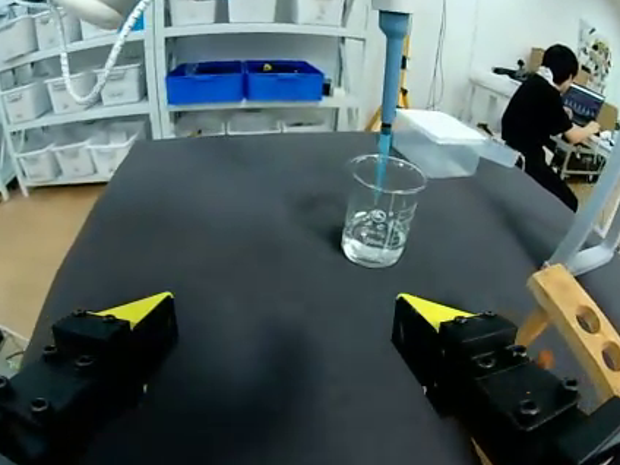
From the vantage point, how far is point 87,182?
1561 mm

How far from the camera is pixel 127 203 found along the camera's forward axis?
313 millimetres

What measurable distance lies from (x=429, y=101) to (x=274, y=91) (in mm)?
1459

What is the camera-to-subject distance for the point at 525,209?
36.4 centimetres

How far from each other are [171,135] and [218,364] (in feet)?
5.521

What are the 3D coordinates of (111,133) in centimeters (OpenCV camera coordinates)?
(-122.0, -57.5, 154.5)

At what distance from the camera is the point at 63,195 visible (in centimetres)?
155.1

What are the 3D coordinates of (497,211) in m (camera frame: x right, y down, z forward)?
(0.251, -0.020, 0.357)

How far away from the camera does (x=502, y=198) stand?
0.386 metres

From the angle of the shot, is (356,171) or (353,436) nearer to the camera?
(353,436)

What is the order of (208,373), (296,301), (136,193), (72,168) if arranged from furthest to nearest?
(72,168)
(136,193)
(296,301)
(208,373)

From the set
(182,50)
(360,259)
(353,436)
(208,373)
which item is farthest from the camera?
(182,50)

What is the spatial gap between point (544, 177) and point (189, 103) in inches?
74.23

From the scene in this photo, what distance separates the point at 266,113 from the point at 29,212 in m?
1.719

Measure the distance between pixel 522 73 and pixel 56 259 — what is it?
323.1 centimetres

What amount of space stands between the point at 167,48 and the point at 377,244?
1805 millimetres

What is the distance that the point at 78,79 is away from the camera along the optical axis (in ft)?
3.911

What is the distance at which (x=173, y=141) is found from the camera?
18.40 inches

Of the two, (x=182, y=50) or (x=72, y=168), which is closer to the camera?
(x=72, y=168)

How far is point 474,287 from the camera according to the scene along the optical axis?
0.830ft

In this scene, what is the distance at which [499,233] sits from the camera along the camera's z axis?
32.0 cm

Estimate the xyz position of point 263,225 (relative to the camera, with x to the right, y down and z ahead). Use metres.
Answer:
(-0.046, -0.006, 0.308)

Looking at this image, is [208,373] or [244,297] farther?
[244,297]
